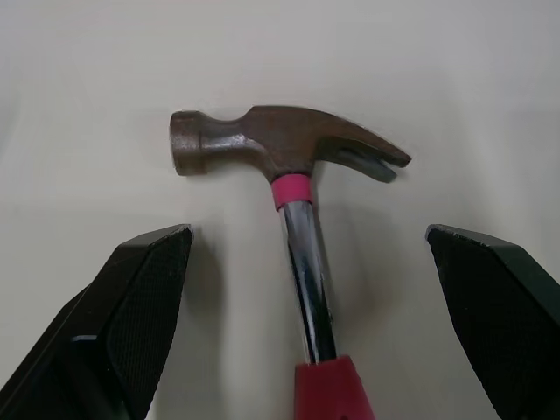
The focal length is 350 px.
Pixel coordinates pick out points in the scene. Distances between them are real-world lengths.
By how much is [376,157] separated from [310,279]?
49 mm

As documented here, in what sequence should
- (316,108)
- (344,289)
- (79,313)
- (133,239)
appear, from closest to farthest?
(79,313) → (133,239) → (344,289) → (316,108)

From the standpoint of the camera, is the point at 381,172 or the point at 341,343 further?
the point at 381,172

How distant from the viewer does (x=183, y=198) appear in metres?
0.109

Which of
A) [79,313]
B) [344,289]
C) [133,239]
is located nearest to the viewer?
[79,313]

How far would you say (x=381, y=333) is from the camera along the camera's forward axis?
0.322 ft

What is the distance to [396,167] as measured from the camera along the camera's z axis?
0.390 feet

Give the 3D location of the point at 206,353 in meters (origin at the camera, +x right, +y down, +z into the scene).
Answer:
(-0.021, 0.040, 0.095)

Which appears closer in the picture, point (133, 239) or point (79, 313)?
point (79, 313)

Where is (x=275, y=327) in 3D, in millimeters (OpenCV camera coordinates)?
(-2, 34, 99)

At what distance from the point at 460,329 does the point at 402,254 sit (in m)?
0.031

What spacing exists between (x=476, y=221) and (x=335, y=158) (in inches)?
2.02

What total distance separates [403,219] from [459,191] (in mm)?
24

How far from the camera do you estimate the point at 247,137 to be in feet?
0.348

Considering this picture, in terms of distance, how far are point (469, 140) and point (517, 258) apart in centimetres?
7.1

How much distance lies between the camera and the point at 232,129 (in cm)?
10.7

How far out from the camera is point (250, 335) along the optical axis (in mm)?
98

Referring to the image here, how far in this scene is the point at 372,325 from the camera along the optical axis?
0.325ft

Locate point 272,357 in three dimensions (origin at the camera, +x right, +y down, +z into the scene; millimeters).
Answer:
(-3, 41, 96)

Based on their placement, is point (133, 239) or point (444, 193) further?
point (444, 193)

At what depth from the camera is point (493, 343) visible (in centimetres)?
7.1

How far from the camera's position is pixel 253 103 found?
4.83 inches

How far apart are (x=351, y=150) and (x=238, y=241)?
48mm
